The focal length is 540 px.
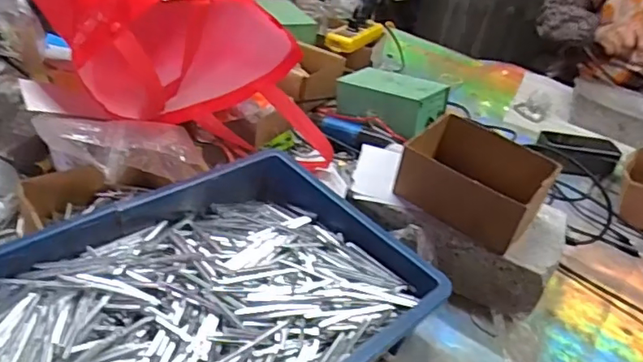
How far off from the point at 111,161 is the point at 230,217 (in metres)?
0.143

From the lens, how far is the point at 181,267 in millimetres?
530

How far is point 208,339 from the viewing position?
489mm

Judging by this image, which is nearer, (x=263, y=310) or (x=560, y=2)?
(x=263, y=310)

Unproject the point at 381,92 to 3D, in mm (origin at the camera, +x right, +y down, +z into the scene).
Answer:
(90, -132, 807)

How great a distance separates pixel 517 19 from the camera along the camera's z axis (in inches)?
69.63

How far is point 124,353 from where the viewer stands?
471mm

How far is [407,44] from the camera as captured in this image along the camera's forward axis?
119.6 cm

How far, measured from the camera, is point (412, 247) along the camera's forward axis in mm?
595

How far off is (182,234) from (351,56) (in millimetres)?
552

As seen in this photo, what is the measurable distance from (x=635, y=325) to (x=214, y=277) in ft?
1.593

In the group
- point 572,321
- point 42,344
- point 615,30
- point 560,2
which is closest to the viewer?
point 42,344

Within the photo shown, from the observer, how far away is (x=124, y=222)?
55.2cm

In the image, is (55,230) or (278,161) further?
(278,161)

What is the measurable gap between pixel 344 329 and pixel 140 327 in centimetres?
18.7

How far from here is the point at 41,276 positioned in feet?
1.639

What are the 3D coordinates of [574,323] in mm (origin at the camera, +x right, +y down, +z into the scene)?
(290, 163, 621)

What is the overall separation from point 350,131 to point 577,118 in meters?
0.484

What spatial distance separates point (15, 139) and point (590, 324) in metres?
0.731

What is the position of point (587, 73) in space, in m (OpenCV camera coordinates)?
(0.608, -0.246, 1.239)

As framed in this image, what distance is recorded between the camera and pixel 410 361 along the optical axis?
0.554 meters

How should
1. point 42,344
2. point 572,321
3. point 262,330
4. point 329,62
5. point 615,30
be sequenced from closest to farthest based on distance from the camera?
1. point 42,344
2. point 262,330
3. point 572,321
4. point 329,62
5. point 615,30

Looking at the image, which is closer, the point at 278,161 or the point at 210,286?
the point at 210,286
